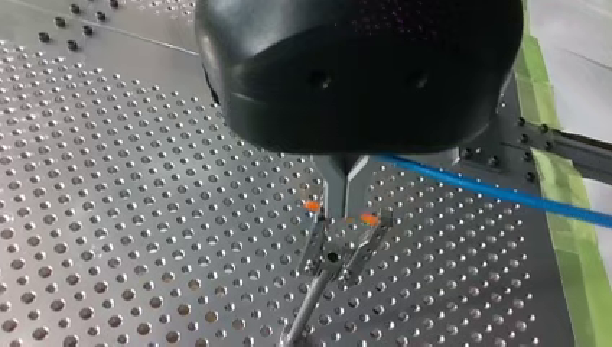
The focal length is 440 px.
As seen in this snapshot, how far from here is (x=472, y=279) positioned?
1.232 ft

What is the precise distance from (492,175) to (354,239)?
18.5cm

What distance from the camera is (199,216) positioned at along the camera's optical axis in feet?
1.207

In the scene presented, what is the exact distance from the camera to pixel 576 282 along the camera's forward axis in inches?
15.62

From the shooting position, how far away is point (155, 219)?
0.351m

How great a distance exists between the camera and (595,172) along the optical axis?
512 mm

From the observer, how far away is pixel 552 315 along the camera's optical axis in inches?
14.54

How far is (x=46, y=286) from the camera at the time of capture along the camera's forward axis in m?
0.303

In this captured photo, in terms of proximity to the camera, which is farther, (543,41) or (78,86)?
(543,41)

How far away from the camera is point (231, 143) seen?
417 millimetres

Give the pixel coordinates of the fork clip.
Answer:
[334,247]

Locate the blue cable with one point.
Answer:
[490,190]

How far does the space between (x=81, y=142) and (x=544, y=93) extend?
21.57 inches

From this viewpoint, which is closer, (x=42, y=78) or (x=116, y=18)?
(x=42, y=78)

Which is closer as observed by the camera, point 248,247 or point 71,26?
point 248,247

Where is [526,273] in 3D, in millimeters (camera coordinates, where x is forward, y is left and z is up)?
(392, -191, -77)

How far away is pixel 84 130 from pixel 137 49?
12.7cm

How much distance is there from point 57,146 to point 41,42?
14.8cm

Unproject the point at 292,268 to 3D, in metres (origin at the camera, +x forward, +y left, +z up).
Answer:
(0.349, 0.015, -0.064)
